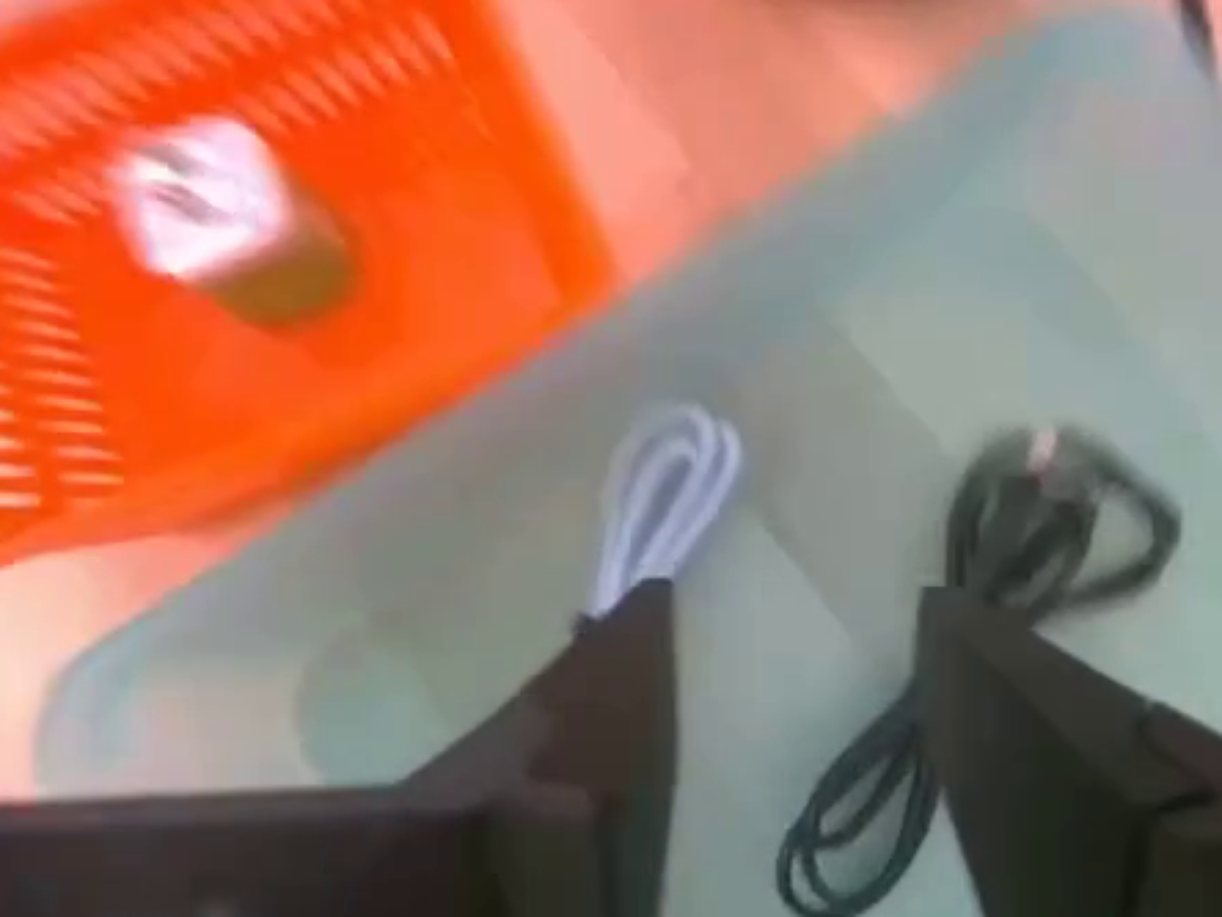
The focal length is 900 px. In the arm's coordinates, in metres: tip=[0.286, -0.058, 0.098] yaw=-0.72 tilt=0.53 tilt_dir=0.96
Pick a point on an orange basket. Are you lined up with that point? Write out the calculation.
Orange basket: at (97, 408)
Where the gripper would land: (786, 637)
Error right in the image ≈ -0.173 m
Error up in the image ≈ 0.057 m
Image right, in the arm's axes = (cos(yaw), sin(yaw)) = (cos(-0.72), sin(-0.72)) = (0.752, -0.659)
Image up, in the arm's axes = (-sin(yaw), cos(yaw)) = (0.659, 0.752)
Move = error right × image right + error up × image up = -0.173 × (0.752, -0.659) + 0.057 × (0.659, 0.752) = (-0.093, 0.157) m
Target = tip + move = (0.286, -0.058) + (-0.093, 0.157) = (0.193, 0.099) m
Length of the move = √((-0.093)² + 0.157²) = 0.182 m
Lined up (within 0.02 m)? 0.182 ≥ 0.02, so no
